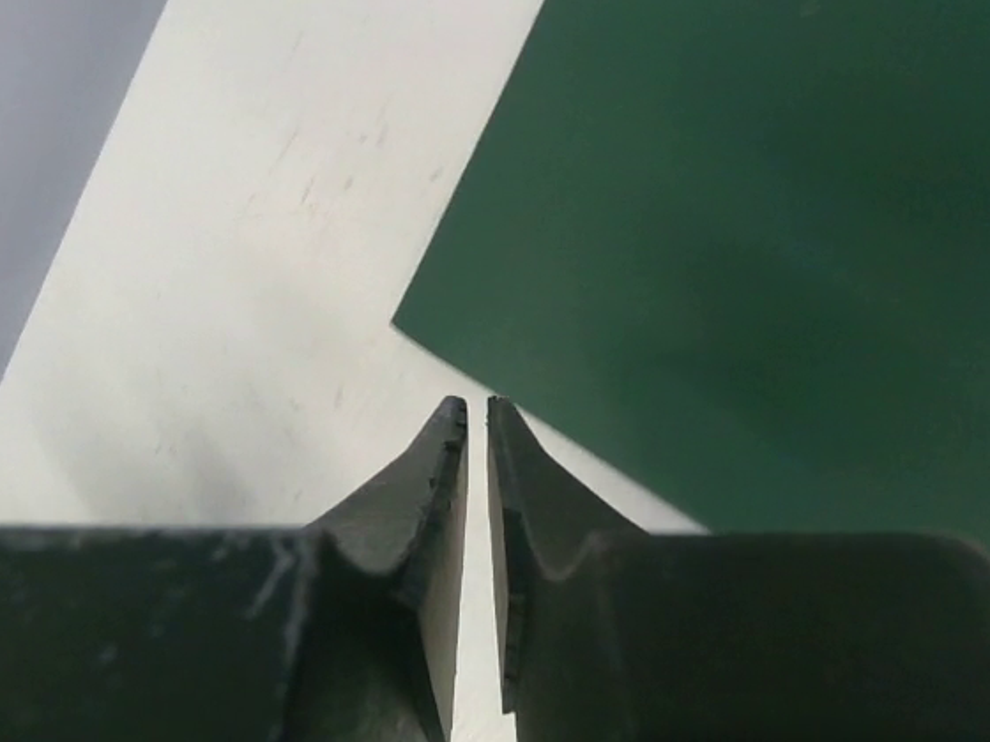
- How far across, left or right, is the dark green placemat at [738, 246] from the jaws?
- Something like 0.081 m to the right.
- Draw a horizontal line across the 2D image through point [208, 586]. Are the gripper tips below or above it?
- The gripper tips appear above point [208, 586] in the 2D image.
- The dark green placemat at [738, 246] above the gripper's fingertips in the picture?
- Yes.
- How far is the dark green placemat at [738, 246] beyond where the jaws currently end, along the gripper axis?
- 0.076 m forward.
